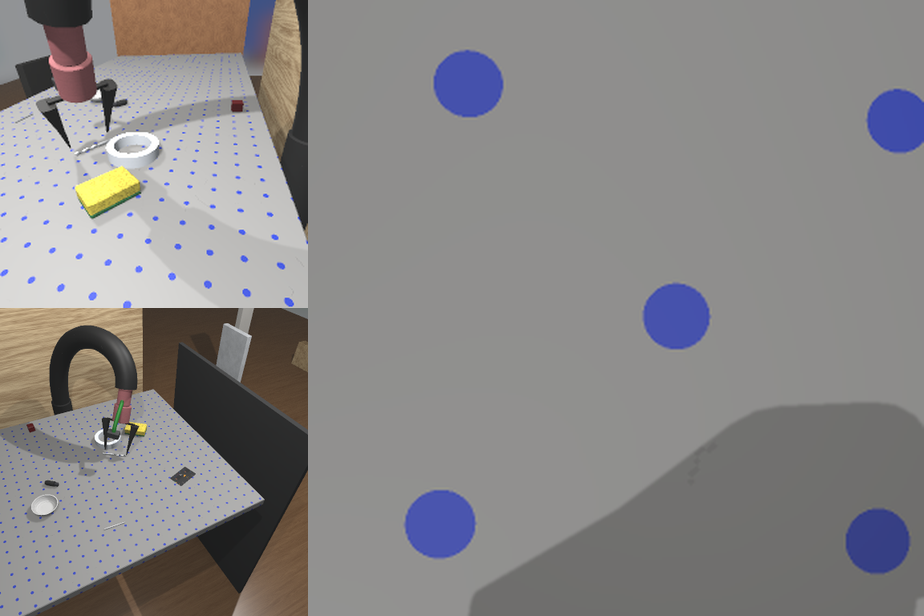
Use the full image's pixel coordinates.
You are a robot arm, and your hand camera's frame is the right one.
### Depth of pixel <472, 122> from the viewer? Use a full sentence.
Pixel <472, 122> appears at a camera distance of 12.9 centimetres.

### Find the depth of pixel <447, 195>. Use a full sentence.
The distance from the camera to pixel <447, 195> is 12.9 centimetres.

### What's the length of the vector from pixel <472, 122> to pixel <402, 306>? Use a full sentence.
The distance of pixel <472, 122> from pixel <402, 306> is about 2.4 centimetres.

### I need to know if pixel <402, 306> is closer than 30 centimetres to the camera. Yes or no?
yes

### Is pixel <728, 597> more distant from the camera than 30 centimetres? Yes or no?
no

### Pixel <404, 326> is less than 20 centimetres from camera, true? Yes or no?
yes

